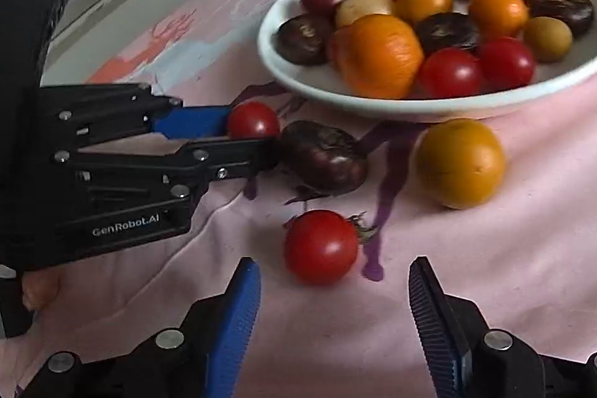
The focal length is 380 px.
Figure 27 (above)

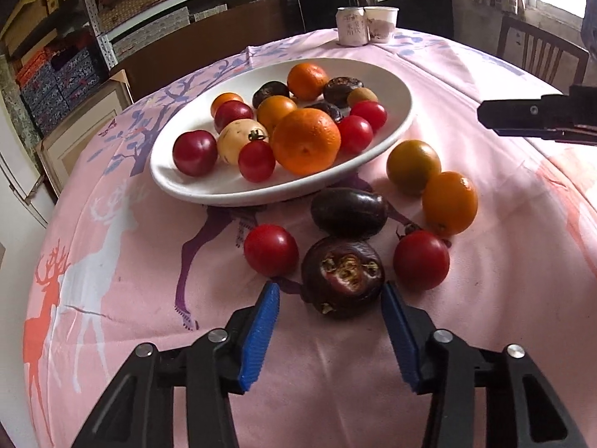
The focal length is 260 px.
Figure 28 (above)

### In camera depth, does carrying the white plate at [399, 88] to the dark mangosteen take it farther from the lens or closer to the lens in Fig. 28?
closer

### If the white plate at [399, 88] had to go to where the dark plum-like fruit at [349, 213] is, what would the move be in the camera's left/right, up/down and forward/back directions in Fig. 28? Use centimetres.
5.7 centimetres to the left / 12.5 centimetres down / 8.9 centimetres back

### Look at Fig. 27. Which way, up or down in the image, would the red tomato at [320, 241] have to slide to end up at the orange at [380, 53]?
up

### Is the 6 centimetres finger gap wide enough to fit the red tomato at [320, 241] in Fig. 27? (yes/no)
yes

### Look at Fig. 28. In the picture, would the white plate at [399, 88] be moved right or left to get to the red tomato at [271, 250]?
left

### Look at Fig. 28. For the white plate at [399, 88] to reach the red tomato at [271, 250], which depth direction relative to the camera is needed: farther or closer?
closer

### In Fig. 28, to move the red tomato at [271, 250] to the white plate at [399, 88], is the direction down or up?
up

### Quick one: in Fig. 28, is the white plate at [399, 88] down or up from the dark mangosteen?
up

